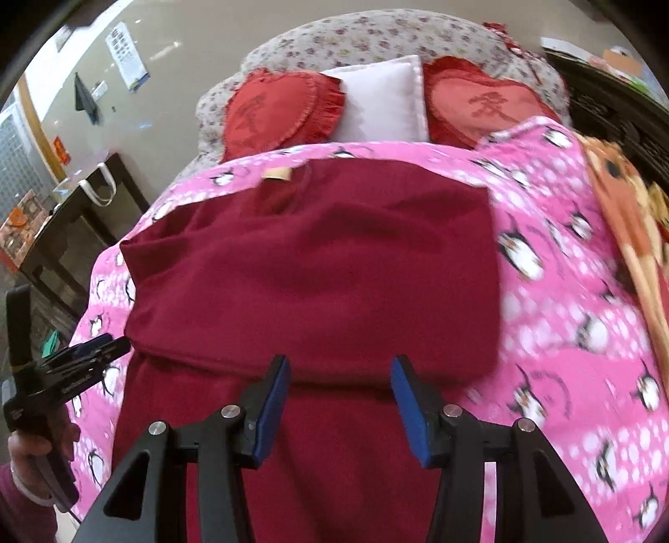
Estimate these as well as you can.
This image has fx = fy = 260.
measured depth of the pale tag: 0.249 meters
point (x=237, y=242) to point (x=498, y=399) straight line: 0.239 meters
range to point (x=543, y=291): 0.160 meters
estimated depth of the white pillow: 0.497 meters
